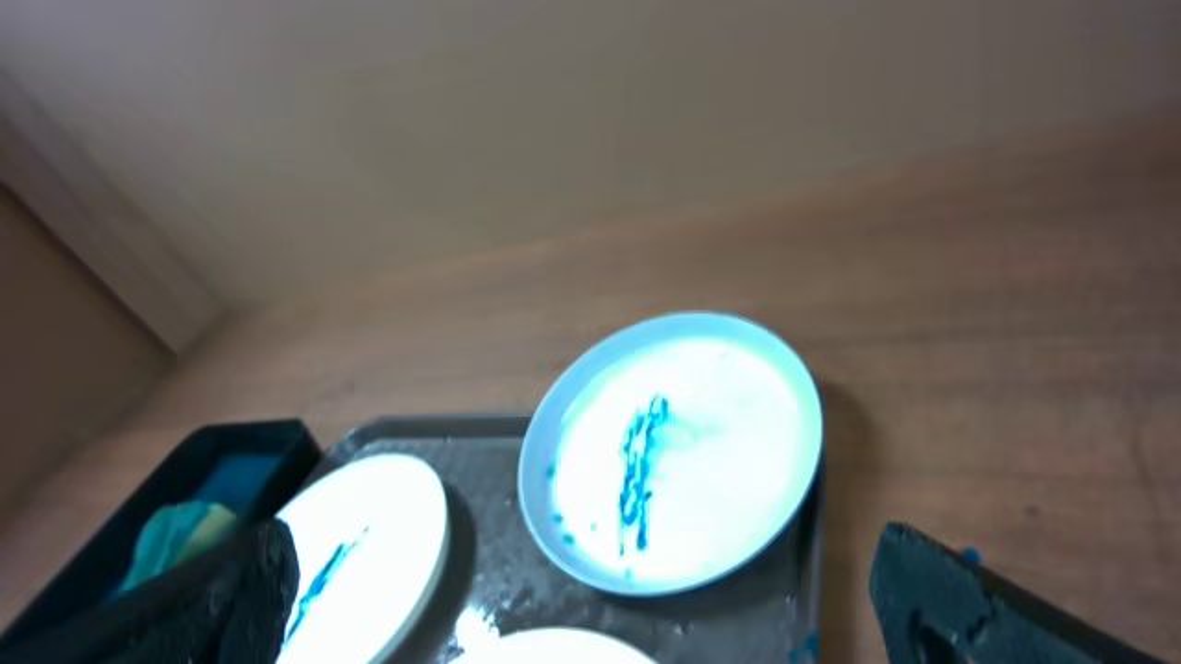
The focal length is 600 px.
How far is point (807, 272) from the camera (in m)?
0.467
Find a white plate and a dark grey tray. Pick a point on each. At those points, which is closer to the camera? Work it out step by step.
White plate: pixel (694, 379), depth ≈ 38.7 cm
Dark grey tray: pixel (744, 618), depth ≈ 28.5 cm
Compare the depths: 28.5 < 38.7
Answer: dark grey tray
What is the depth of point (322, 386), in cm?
65.0
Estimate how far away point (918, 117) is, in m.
0.500
